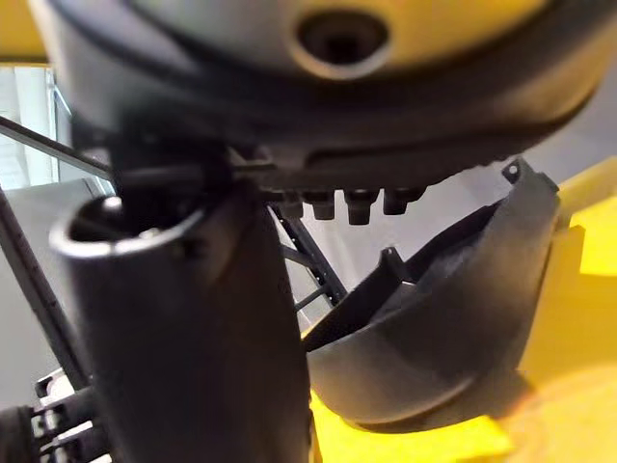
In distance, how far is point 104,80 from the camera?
0.162ft

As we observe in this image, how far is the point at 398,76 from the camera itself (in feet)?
0.167

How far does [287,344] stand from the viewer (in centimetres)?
6.8

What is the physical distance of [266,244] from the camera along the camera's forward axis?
0.215ft

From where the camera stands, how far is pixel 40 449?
0.505 feet

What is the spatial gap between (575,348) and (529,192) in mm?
86

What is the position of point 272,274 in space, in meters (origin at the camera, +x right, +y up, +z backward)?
(-0.009, -0.008, -0.066)

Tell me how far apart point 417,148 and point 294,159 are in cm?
2.6

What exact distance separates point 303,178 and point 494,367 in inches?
4.55

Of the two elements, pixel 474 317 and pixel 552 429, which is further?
pixel 474 317

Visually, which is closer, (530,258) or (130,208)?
(130,208)

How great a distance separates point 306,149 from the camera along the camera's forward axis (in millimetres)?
60

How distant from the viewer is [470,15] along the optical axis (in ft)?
0.141

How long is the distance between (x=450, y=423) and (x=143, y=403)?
0.110 meters

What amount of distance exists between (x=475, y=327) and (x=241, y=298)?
4.28 inches

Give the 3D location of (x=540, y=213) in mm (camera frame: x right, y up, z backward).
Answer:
(122, 13, -157)

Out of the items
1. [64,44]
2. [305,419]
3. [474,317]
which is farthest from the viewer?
[474,317]

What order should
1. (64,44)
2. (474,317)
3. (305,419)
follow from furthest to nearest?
(474,317), (305,419), (64,44)

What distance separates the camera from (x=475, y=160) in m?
0.063

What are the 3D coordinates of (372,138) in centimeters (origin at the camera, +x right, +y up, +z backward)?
(1.2, 2.0, -5.8)

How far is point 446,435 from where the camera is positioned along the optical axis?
10.7 cm

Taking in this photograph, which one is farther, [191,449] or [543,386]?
[543,386]

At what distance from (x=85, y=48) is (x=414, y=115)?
0.057 metres
